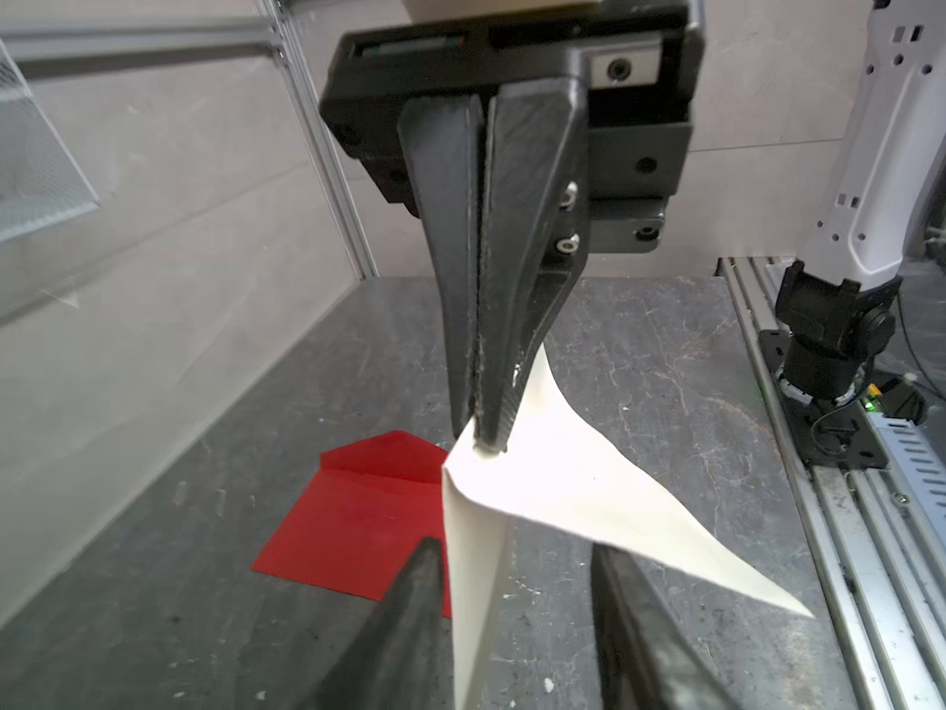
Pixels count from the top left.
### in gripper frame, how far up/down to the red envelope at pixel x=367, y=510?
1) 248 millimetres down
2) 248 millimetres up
1

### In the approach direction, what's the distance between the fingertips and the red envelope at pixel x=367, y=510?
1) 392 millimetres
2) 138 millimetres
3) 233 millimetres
3

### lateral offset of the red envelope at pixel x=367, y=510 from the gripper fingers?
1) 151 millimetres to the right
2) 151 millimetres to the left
2

